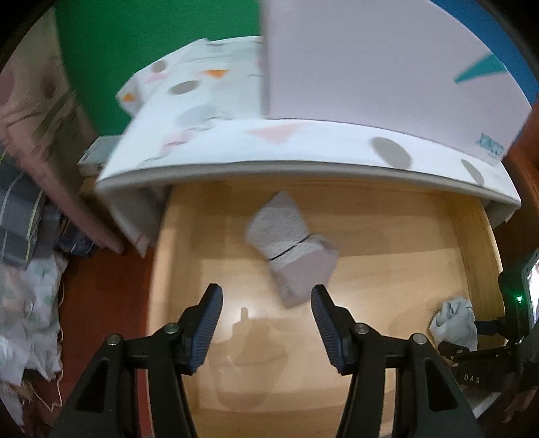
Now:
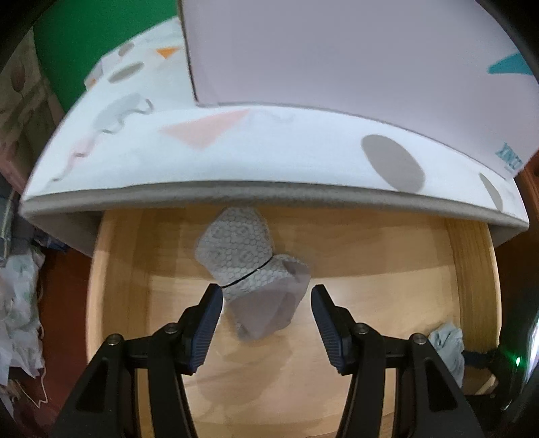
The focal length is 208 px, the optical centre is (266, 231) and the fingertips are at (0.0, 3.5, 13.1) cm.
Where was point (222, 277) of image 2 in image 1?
[271, 250]
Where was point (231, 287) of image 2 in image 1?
[279, 258]
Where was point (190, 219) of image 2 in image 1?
[236, 213]
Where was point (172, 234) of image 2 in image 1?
[219, 225]
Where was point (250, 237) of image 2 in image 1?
[293, 218]
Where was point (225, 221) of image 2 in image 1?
[273, 207]
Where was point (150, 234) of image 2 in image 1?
[200, 226]
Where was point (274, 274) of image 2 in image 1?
[312, 246]
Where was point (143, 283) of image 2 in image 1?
[196, 266]
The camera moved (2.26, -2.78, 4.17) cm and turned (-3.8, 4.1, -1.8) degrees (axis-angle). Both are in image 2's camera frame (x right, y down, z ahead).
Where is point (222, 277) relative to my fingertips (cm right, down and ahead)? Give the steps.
In image 1: (271, 250)
Lens distortion: small
Corrected for the turn = (271, 250) rotated by (3.8, -4.1, 1.8) degrees = (256, 236)
Disparity in y = 236 - 277 = -41 px
Pixels from centre = 236 - 231 = 5 px
Depth = (focal length * move down - pixels from centre * move ahead) / disparity = (208 * (-2.78) - 5 * 4.17) / (-41) = (-578.24 - 20.85) / (-41) = -599.09 / (-41) = 14.6 cm
Right of the camera = (x - centre x) * depth / focal length = (222 - 266) * 14.6 / 208 = -3.1 cm
Down from the camera = (y - centre y) * depth / focal length = (277 - 231) * 14.6 / 208 = 3.2 cm
Offset = (right, down, depth) - fingertips = (-3.1, 3.2, 14.6) - (0.0, 3.5, 13.1) = (-3.1, -0.3, 1.5) cm
Between the fingers? no
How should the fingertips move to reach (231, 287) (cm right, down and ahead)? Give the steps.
In image 1: (279, 258)
Lens distortion: small
Corrected for the turn = (279, 258) rotated by (3.8, -4.1, 1.8) degrees = (263, 244)
Disparity in y = 244 - 287 = -43 px
Pixels from centre = 244 - 231 = 13 px
Depth = (focal length * move down - pixels from centre * move ahead) / disparity = (208 * (-2.78) - 13 * 4.17) / (-43) = (-578.24 - 54.21) / (-43) = -632.45 / (-43) = 14.7 cm
Right of the camera ~ -2.6 cm
Down from the camera ~ 4.2 cm
Offset = (right, down, depth) - fingertips = (-2.6, 4.2, 14.7) - (0.0, 3.5, 13.1) = (-2.6, 0.7, 1.6) cm
Between the fingers? maybe
